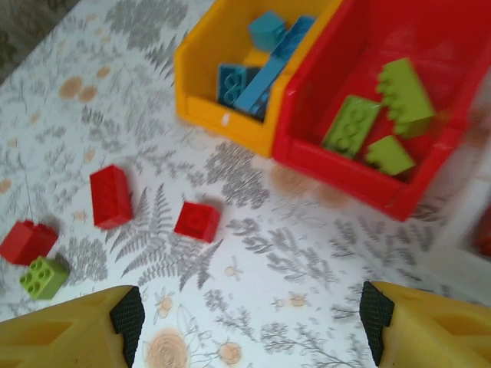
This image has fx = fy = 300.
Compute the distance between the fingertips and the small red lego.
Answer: 186 mm
